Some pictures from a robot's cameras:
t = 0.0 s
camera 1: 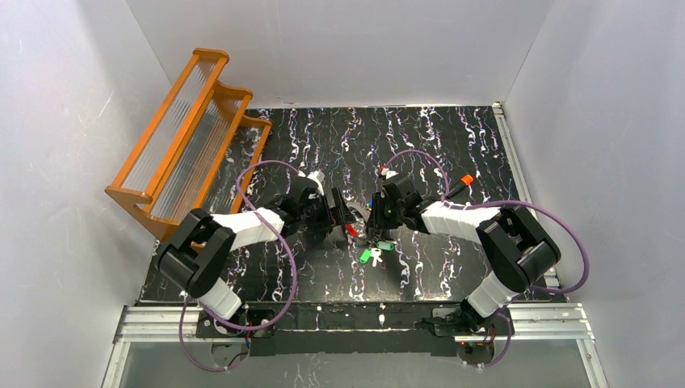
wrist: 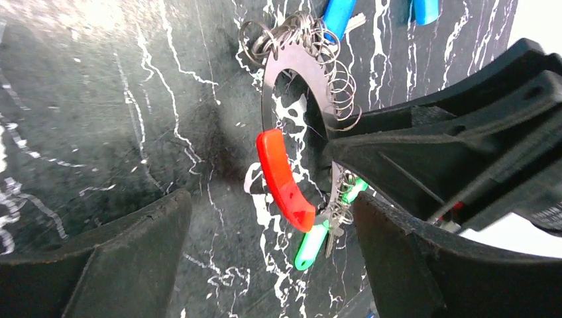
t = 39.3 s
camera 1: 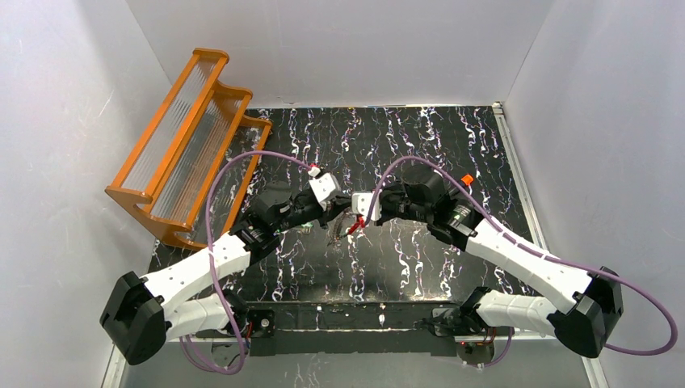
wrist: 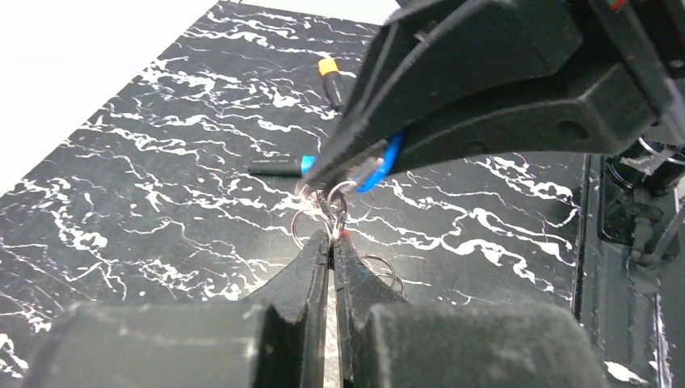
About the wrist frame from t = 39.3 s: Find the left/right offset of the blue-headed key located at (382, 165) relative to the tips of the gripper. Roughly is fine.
Right by 2 centimetres
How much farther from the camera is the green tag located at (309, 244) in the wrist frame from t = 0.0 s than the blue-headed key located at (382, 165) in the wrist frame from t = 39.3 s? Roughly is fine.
10 centimetres
